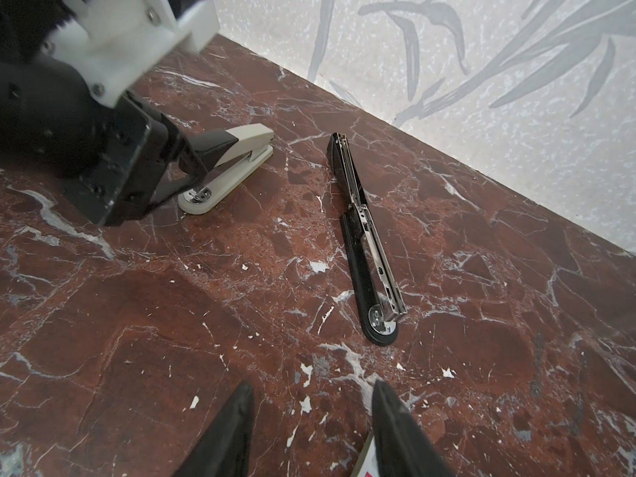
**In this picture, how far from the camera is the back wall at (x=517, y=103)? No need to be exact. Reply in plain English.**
Close to 46 centimeters.

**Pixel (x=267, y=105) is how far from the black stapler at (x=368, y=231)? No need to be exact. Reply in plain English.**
~29 centimeters

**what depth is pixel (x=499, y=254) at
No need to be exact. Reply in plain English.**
About 39 centimeters from the camera.

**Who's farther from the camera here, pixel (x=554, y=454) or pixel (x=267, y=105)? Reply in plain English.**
Pixel (x=267, y=105) sits farther back.

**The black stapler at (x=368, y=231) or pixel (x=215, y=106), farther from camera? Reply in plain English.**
pixel (x=215, y=106)

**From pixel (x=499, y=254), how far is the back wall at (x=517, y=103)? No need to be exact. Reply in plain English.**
~26 centimeters

